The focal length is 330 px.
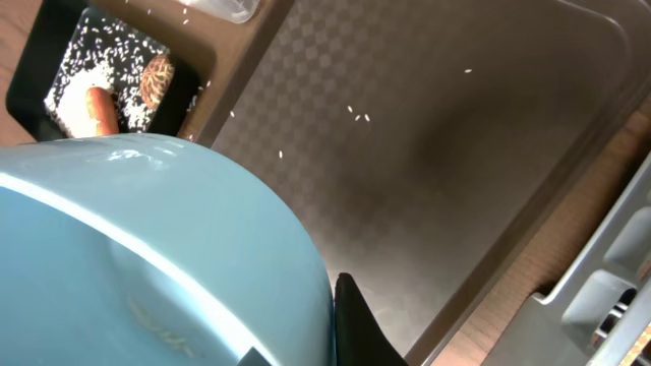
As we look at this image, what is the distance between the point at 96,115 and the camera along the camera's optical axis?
1.278 ft

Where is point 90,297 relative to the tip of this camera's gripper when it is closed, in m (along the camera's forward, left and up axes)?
(0.018, 0.080, -0.005)

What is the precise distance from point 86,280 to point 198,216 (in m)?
0.076

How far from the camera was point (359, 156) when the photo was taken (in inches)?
11.48

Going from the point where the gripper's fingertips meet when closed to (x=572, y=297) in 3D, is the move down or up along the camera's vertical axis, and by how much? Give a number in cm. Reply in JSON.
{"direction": "down", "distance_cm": 3.1}

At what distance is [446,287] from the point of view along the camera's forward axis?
0.257 metres

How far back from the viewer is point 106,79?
1.399 feet

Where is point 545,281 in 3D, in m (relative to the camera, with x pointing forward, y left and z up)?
(0.235, -0.161, -0.072)

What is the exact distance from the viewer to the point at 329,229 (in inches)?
11.74

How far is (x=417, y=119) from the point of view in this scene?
0.274 metres

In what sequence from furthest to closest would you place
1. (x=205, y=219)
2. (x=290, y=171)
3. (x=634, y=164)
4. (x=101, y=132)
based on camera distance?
1. (x=101, y=132)
2. (x=290, y=171)
3. (x=634, y=164)
4. (x=205, y=219)

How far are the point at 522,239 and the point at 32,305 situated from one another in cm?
26.9

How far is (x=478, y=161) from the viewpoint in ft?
0.835

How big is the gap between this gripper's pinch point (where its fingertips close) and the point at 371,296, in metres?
0.199

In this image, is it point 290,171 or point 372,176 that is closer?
point 372,176

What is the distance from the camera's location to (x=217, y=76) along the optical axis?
362mm

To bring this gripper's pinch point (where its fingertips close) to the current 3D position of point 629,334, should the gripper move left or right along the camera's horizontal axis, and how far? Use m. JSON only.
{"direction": "right", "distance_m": 0.131}

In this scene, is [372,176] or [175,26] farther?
[175,26]

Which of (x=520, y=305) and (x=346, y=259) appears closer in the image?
(x=520, y=305)

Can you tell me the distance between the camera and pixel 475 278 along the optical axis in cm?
24.8

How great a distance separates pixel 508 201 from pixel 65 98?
1.832ft

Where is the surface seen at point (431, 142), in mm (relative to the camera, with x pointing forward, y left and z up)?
(269, -89, 31)

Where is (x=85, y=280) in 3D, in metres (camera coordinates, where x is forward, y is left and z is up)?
(0.112, 0.081, -0.034)

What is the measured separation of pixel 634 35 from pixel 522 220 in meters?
0.143

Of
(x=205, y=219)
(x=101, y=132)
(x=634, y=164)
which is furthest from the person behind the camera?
(x=101, y=132)

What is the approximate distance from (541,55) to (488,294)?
0.600ft

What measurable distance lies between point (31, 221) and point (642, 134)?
0.326 m
